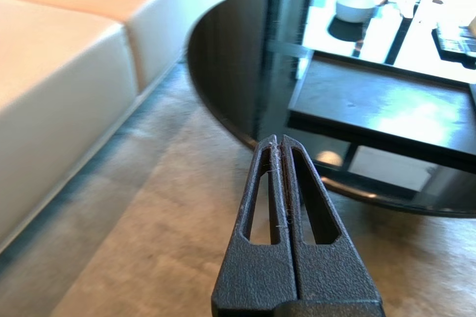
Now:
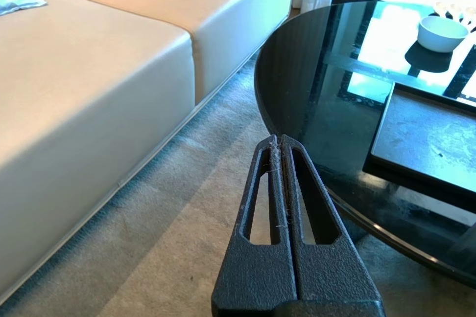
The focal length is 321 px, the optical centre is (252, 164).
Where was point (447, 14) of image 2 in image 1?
out of view
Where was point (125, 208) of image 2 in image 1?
[77, 201]
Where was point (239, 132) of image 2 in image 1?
[186, 118]
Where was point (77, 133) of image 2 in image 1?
[13, 122]
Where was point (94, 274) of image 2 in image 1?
[51, 266]
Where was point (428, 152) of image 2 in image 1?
[340, 104]
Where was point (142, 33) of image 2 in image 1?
[72, 24]
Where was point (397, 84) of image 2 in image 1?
[315, 51]
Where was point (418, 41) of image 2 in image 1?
[337, 15]
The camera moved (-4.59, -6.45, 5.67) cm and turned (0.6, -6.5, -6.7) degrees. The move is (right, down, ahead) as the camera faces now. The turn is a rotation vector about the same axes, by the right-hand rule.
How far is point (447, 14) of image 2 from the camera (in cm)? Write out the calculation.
Match in image 1: out of view, so can't triangulate
Depth by eye ≈ 96.3 cm
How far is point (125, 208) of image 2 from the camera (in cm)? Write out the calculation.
Match in image 1: (77, 201)
Lens distortion: small
With the camera's turn undone = (77, 201) rotated by (-0.6, 6.5, 6.7) degrees = (118, 185)
Parallax in y = 185 - 208 = -23 px
Pixels from centre = 185 - 164 = 21 px
Depth = (focal length · move down - pixels from centre · move ahead) / parallax = (321 · (-6.45) - 21 · 5.67) / (-23) = (-2070.45 - 119.07) / (-23) = -2189.52 / (-23) = 95.2 cm
